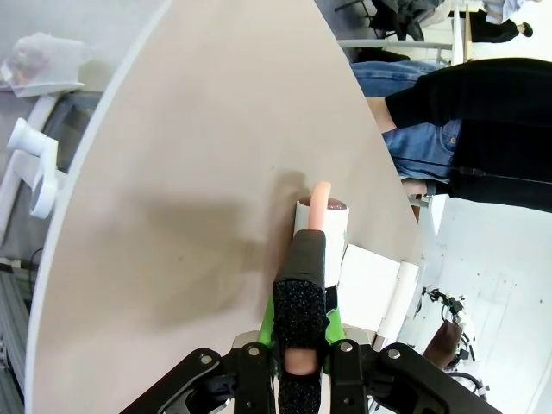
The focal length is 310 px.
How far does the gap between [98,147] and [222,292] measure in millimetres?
133

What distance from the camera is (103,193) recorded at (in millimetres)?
132

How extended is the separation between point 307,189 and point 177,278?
5.81 inches

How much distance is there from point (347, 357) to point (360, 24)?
2761mm

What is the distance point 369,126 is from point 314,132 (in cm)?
13.9

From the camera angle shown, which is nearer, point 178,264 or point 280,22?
point 178,264

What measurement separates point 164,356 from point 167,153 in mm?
129

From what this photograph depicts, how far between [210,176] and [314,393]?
133 mm

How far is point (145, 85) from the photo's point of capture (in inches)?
5.34

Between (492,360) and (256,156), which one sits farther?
(492,360)

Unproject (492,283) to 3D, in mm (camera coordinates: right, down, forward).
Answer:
(2600, 855, 3048)

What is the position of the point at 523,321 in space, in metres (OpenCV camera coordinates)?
(2.913, 1.288, 2.695)

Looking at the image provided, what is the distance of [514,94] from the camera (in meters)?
0.392

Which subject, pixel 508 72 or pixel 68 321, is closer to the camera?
pixel 68 321

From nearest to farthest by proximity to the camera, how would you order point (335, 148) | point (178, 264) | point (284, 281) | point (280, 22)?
1. point (284, 281)
2. point (178, 264)
3. point (280, 22)
4. point (335, 148)

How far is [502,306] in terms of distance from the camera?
2.899m

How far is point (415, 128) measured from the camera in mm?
594

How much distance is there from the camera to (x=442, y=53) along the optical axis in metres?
1.924

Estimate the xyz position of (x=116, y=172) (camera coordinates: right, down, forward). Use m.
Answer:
(-0.076, -0.019, 0.135)

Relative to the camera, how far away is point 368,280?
1.297 feet

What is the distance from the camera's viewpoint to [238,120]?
19.3 centimetres

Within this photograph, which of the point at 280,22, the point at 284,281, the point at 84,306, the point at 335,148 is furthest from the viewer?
the point at 335,148

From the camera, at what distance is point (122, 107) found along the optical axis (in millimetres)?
130
